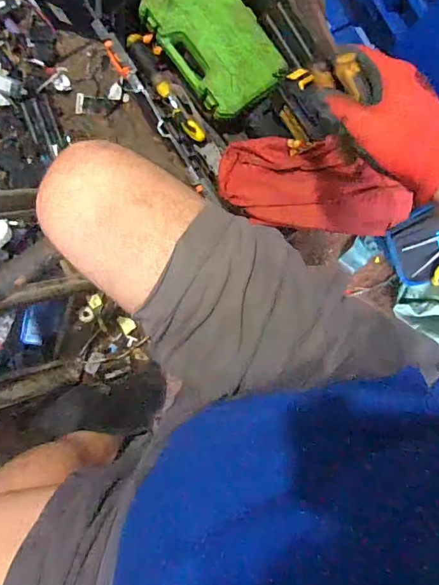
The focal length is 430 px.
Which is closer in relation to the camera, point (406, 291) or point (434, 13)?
point (434, 13)

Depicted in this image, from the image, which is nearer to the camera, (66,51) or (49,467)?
(49,467)

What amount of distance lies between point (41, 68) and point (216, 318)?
718 millimetres

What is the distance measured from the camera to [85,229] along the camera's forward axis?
36.8 cm

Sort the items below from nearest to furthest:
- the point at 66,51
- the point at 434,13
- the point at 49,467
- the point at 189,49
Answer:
1. the point at 434,13
2. the point at 49,467
3. the point at 189,49
4. the point at 66,51

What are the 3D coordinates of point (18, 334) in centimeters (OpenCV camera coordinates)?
(-40.3, 8.2, 89.0)

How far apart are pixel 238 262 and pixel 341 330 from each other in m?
0.11

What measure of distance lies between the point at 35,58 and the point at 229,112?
1.371 ft

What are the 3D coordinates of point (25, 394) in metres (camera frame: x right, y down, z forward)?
(-0.333, 0.174, 0.766)

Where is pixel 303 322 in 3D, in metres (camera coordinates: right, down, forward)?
(0.076, 0.026, 0.390)

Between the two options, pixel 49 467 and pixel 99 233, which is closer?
pixel 99 233

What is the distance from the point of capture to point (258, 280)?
0.39 metres

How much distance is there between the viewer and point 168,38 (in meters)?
0.68

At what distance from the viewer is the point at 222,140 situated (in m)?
0.76

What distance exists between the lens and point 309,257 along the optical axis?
32.48 inches

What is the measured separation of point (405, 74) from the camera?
0.33m

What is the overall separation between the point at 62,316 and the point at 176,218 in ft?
1.86

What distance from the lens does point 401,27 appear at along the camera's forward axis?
518 millimetres

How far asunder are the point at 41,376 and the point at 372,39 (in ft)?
2.50

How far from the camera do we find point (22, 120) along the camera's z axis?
84.1 cm

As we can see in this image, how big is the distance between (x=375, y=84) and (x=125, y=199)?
22.6cm

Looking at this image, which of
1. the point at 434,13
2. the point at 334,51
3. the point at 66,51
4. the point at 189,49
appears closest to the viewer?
the point at 334,51

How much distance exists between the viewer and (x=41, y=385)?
2.620 ft
